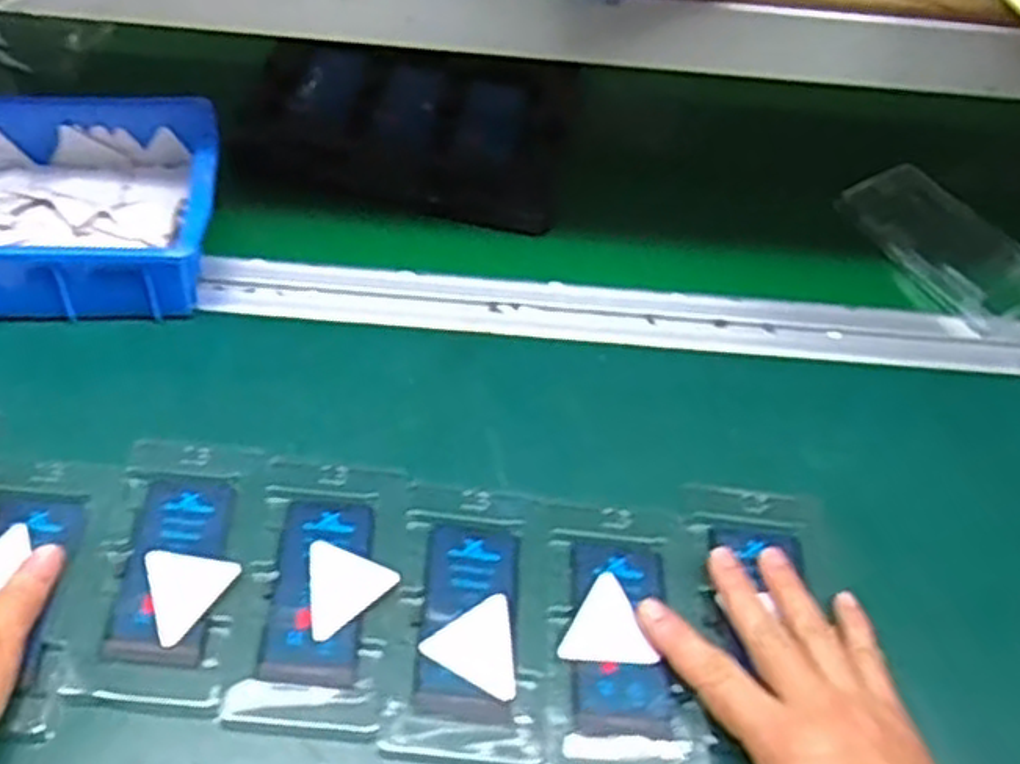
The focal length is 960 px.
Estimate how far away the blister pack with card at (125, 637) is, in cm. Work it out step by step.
Opposite edges: (187, 444), (137, 707)
Physical span ≈ 13.0 cm
Apparent span = √((187 − 137)² + (707 − 444)²) = 268 px
Depth = focal length × physical span ÷ apparent span = 960 × 13.0 ÷ 268 = 46.6 cm
